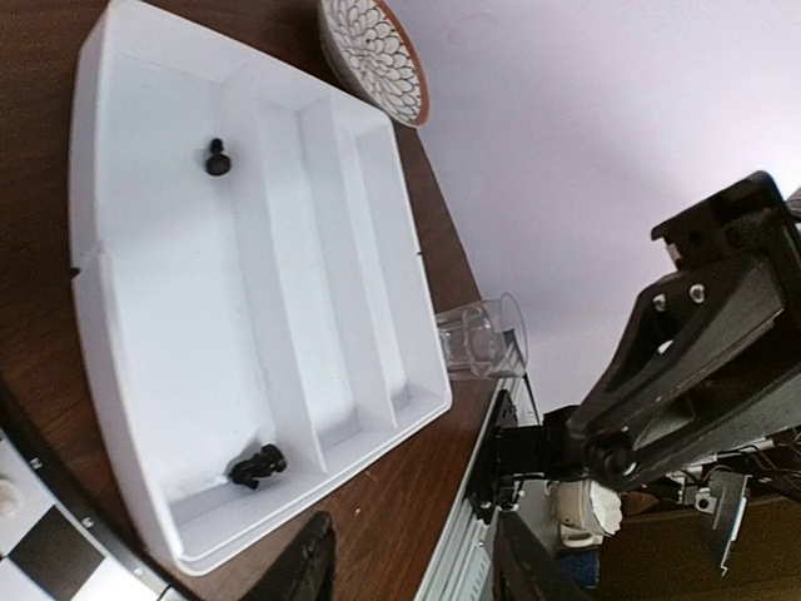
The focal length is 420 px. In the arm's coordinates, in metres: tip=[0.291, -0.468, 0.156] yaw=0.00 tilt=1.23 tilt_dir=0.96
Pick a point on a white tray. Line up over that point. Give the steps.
White tray: at (254, 303)
Spot straight below the gripper: (158, 496)
Offset right in the picture ≈ 0.036 m
Offset up in the picture ≈ 0.115 m
Picture right, in the arm's axes = (cos(yaw), sin(yaw)) = (cos(0.00), sin(0.00)) = (1.000, 0.000)
Picture up, in the arm's axes = (-sin(yaw), cos(yaw)) = (0.000, 1.000)
Move = offset right · picture right + offset up · picture up = 0.036 · (1.000, 0.000) + 0.115 · (0.000, 1.000) = (0.036, 0.115) m
Target = tip + move = (0.291, -0.468) + (0.036, 0.115) = (0.327, -0.353) m
Length of the move = √(0.036² + 0.115²) = 0.121 m
Lined up before the move (within 0.02 m)? 0.121 ≥ 0.02, so no
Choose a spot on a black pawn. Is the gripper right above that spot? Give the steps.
Black pawn: at (218, 163)
Spot straight below the gripper: (158, 496)
Offset right in the picture ≈ -0.019 m (measured parallel to the ground, though from here the point appears right of the landing spot)
Offset up in the picture ≈ 0.181 m
Picture right, in the arm's axes = (cos(yaw), sin(yaw)) = (cos(0.00), sin(0.00)) = (1.000, 0.000)
Picture up, in the arm's axes = (-sin(yaw), cos(yaw)) = (0.000, 1.000)
Move = offset right · picture right + offset up · picture up = -0.019 · (1.000, 0.000) + 0.181 · (0.000, 1.000) = (-0.019, 0.181) m
Target = tip + move = (0.291, -0.468) + (-0.019, 0.181) = (0.272, -0.287) m
Length of the move = √((-0.019)² + 0.181²) = 0.182 m
Lined up (within 0.02 m)? 0.182 ≥ 0.02, so no
